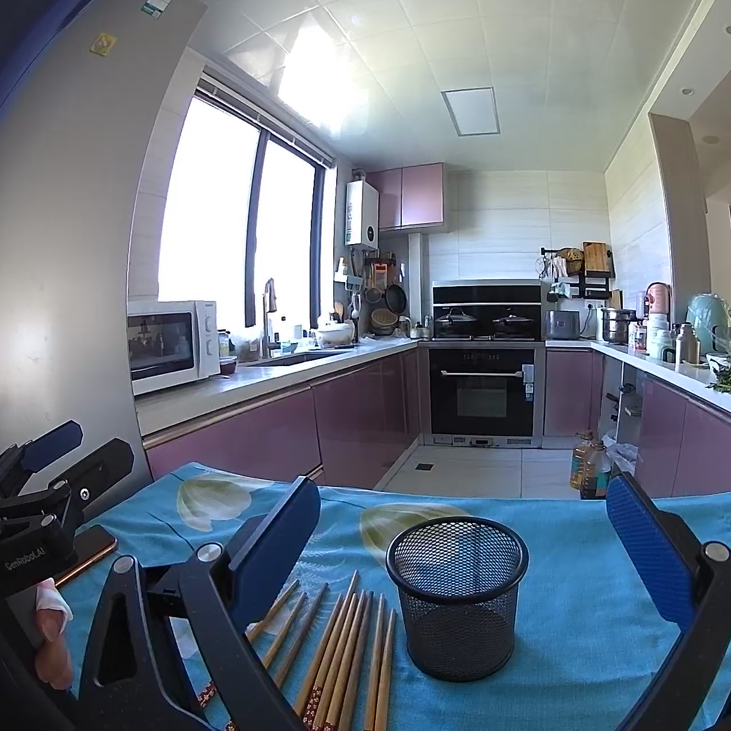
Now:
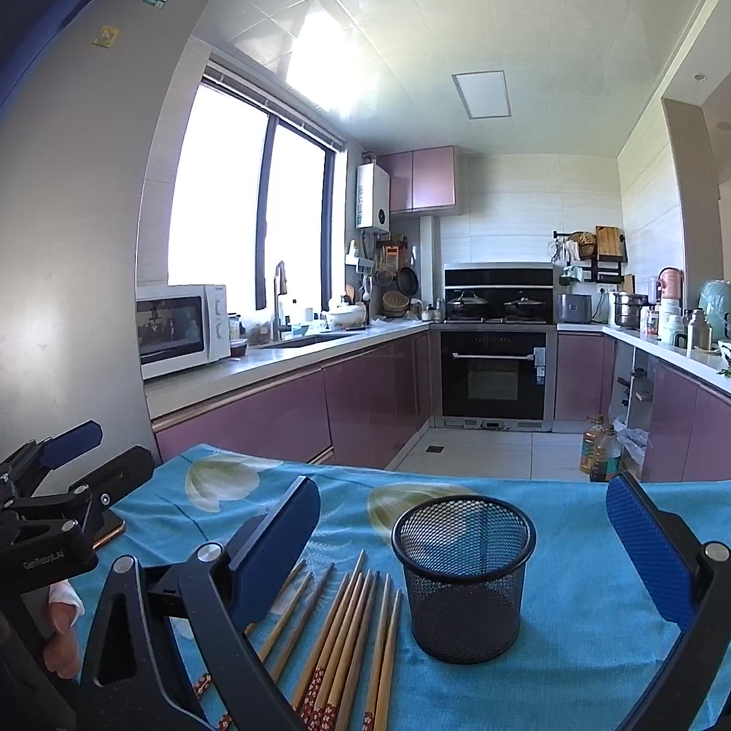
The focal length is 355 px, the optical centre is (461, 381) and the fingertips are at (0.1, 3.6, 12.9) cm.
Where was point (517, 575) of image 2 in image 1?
[510, 594]
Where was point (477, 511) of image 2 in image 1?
[469, 532]
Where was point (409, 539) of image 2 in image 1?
[402, 561]
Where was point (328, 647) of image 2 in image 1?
[325, 666]
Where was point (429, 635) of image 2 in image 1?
[425, 654]
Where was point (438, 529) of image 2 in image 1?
[431, 550]
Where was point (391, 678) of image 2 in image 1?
[388, 696]
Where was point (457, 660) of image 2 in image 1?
[454, 678]
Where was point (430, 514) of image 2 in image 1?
[423, 536]
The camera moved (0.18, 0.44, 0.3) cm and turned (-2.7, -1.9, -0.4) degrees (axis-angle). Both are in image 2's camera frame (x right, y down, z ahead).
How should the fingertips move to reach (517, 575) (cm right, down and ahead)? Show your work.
Same point in image 1: (510, 594)
Lens distortion: too large to triangulate
Depth ≈ 17.6 cm
Right of the camera ≈ 3.1 cm
Down from the camera ≈ 10.9 cm
From the fingertips = (right, down, depth) - fingertips = (3.1, 10.9, 17.6) - (0.1, 3.6, 12.9) = (3.0, 7.3, 4.7) cm
Would closing now pinch that exact spot? no
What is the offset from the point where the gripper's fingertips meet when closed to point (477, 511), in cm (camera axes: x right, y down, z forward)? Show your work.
Same point in image 1: (469, 532)
Lens distortion: small
Corrected for the turn = (469, 532) rotated by (2.7, 1.9, 0.4) degrees = (480, 513)
Parallax in x = 480 - 477 = 3 px, too small to triangulate
Depth ≈ 23.9 cm
Right of the camera ≈ 1.1 cm
Down from the camera ≈ 9.2 cm
From the fingertips = (right, down, depth) - fingertips = (1.1, 9.2, 23.9) - (0.1, 3.6, 12.9) = (1.0, 5.6, 11.0) cm
Would closing now pinch that exact spot? no
